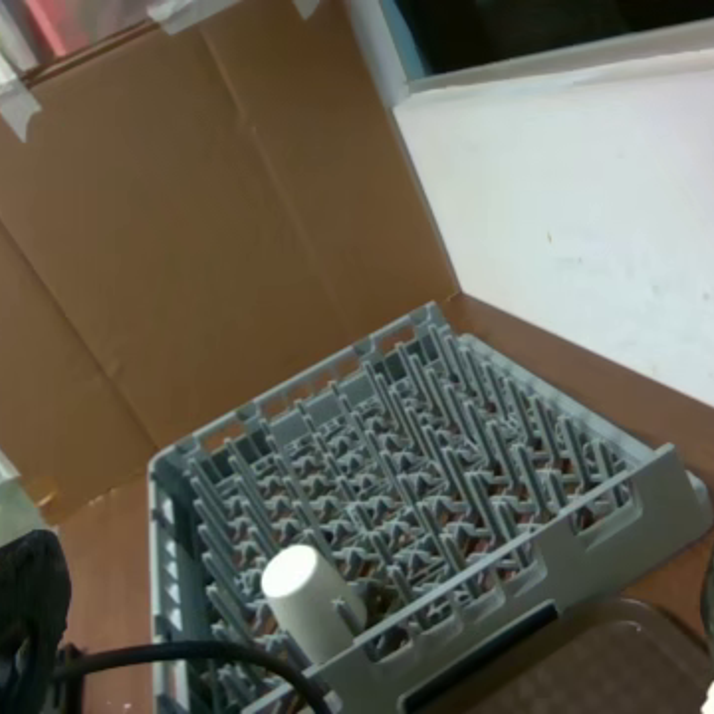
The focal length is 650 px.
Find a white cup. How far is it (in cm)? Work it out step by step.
Pixel: (300, 582)
Edge pixels: (282, 628), (340, 576)
Apparent size = √((340 - 282)² + (628 - 576)²) = 78 px
Physical size ≈ 6.5 cm
Distance = focal length · physical size / apparent size = 650 · 6.5 / 78 = 54.2 cm
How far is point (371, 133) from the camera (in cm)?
104.1
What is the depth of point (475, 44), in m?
0.838
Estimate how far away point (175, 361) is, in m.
1.043
